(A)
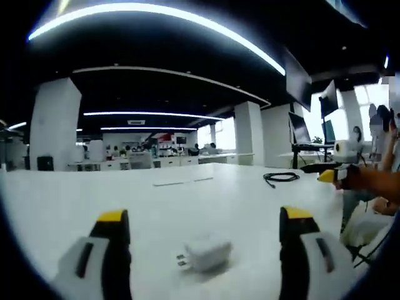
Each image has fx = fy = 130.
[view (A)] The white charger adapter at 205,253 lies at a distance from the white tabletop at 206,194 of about 0.31 meters.
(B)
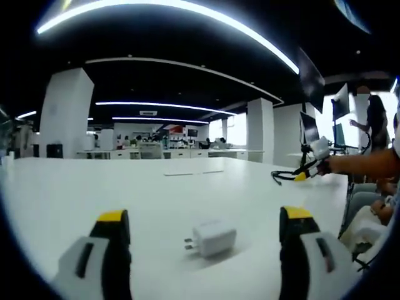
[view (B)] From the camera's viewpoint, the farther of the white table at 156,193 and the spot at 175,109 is the spot at 175,109.
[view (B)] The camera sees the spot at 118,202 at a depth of 0.25 meters.
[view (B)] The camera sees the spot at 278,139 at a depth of 5.08 meters.
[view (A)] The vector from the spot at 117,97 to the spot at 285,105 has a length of 6.33 meters.
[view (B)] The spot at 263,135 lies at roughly 4.16 meters from the camera.
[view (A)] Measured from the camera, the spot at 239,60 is 2.43 meters away.
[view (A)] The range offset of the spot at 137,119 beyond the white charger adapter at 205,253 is 5.34 meters.
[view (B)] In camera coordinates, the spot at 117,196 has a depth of 0.28 meters.
